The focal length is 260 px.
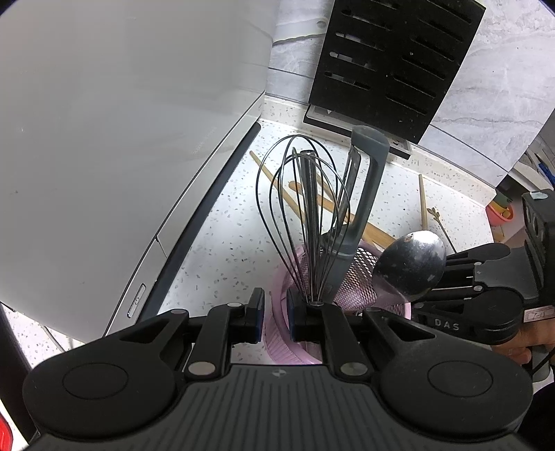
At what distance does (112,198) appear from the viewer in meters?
0.115

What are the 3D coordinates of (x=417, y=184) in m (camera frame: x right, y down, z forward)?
(0.223, -0.073, 0.369)

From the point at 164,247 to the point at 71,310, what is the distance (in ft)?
0.355

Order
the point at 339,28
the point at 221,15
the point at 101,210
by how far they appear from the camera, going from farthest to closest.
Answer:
the point at 339,28 > the point at 221,15 > the point at 101,210

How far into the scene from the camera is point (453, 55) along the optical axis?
0.628ft

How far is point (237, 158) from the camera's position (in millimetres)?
329

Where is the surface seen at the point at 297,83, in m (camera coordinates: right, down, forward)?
(0.028, -0.217, 0.341)

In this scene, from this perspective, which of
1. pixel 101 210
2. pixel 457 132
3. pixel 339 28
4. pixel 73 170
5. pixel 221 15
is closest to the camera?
pixel 73 170

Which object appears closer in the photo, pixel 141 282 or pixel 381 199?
pixel 141 282

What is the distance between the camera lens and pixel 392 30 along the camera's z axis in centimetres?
20.0

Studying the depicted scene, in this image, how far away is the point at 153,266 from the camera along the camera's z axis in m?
0.190

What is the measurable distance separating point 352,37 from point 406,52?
2.50 inches

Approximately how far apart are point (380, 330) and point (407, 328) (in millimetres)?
10

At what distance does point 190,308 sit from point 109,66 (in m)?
0.200

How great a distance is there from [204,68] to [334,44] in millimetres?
172

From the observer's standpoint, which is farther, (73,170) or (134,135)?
(134,135)

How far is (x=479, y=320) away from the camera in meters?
0.121

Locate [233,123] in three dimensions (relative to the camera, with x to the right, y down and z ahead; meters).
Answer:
(-0.050, -0.117, 0.267)

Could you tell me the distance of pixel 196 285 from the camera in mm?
230

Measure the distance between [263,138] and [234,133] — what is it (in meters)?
0.091

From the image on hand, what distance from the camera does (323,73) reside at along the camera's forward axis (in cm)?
26.9

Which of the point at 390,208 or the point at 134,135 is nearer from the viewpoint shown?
the point at 134,135

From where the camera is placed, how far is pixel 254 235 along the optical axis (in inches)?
10.64
